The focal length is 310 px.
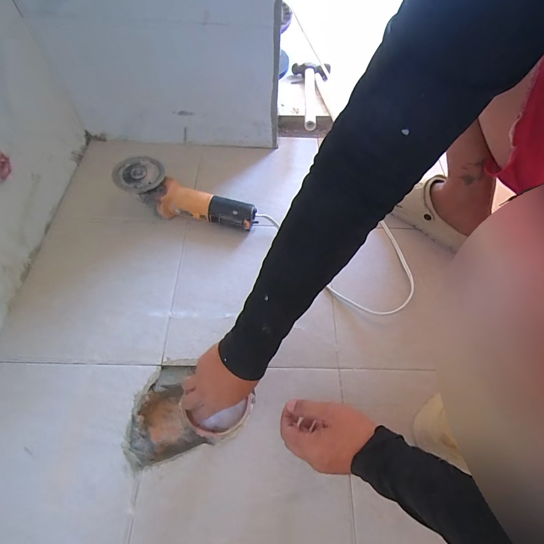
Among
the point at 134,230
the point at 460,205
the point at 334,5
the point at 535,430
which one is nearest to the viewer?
the point at 535,430

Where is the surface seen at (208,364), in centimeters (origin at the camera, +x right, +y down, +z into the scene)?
(-8.6, 12.5, 42.0)

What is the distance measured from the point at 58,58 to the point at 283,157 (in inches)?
18.13

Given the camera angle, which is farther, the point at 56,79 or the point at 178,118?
the point at 178,118

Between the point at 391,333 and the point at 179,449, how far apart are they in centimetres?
39.7

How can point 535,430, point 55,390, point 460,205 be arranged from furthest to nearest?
point 460,205 > point 55,390 > point 535,430

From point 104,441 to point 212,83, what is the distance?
26.20 inches

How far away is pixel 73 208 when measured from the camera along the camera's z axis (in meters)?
0.631

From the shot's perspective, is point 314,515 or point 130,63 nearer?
point 314,515

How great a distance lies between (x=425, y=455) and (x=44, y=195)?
2.463ft

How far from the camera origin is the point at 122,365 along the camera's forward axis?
50.2 cm

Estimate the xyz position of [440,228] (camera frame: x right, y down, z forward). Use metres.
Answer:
(0.330, -0.086, 0.608)

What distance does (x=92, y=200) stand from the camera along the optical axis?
2.127 feet

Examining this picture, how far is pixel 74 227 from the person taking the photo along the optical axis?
0.618 metres

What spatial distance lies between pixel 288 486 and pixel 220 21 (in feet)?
2.420

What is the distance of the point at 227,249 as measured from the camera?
62.7 centimetres

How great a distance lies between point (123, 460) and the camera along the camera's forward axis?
436 millimetres

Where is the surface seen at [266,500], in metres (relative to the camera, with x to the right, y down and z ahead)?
(-0.007, 0.309, 0.420)

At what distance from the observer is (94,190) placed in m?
0.661

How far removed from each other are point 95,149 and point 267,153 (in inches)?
15.60

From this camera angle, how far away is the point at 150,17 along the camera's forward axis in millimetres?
506

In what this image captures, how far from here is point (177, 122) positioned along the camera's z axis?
701 mm

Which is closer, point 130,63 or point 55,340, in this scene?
point 55,340
